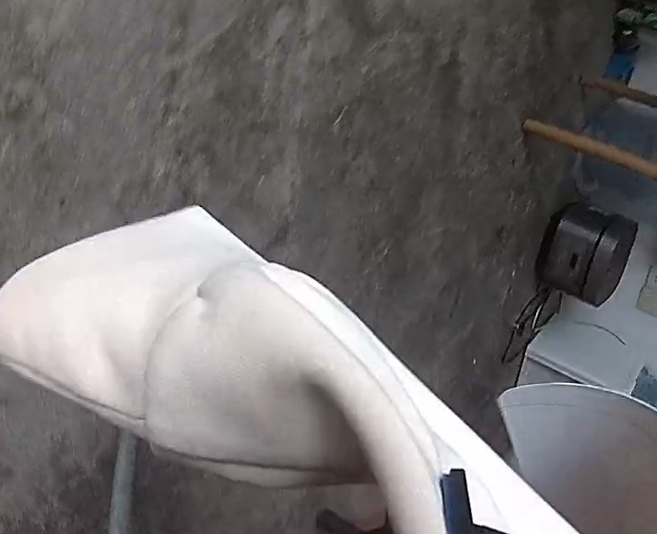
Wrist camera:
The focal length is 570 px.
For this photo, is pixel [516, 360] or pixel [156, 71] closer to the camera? pixel [156, 71]
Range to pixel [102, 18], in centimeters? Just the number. 38.9
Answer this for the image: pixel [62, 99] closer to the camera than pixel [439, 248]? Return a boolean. True
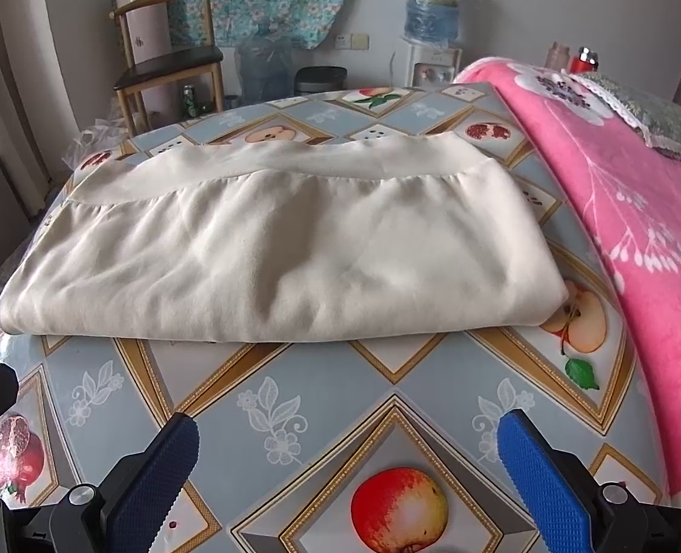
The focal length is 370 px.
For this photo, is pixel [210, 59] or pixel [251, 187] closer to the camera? pixel [251, 187]
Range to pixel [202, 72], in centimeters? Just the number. 113.3
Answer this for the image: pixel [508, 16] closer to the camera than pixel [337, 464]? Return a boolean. False
